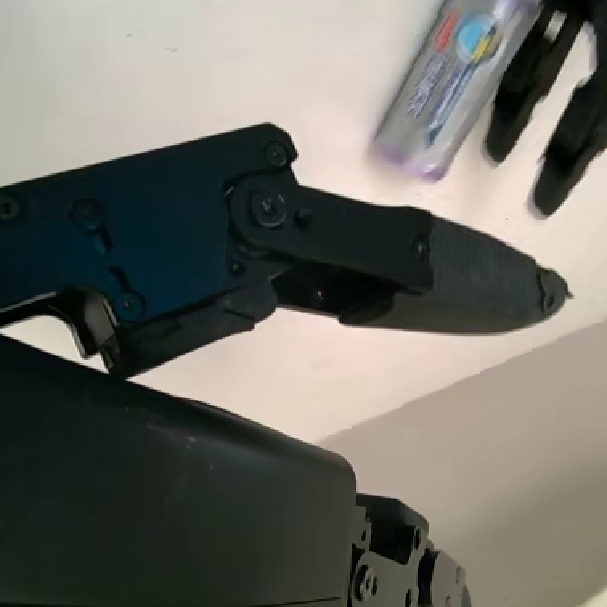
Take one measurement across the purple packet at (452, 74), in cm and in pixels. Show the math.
Actual size ≈ 4.8 cm
Endpoints: (416, 56), (490, 94)
Apparent size = √((490 − 416)² + (94 − 56)²) = 83 px
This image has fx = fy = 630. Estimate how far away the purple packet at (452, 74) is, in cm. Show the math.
Depth = focal length × actual size / apparent size = 630 × 4.8 / 83 = 36.4 cm
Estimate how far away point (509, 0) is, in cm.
33.5
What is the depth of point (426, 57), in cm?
36.1
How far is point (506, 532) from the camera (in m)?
0.69
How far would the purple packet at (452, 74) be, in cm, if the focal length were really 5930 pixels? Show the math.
Depth = focal length × actual size / apparent size = 5930 × 4.8 / 83 = 342.9 cm
